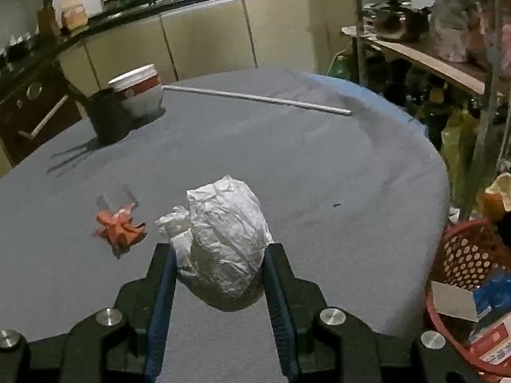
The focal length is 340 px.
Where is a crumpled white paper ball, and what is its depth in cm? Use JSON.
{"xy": [225, 238], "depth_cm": 10.9}
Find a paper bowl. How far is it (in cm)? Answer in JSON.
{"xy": [139, 91], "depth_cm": 70.8}
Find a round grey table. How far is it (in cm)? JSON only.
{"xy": [327, 174], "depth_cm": 46.0}
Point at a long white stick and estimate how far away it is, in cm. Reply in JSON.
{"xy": [271, 100], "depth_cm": 69.6}
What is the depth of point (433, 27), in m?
0.728
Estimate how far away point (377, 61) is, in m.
1.355
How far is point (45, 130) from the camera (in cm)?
109.1
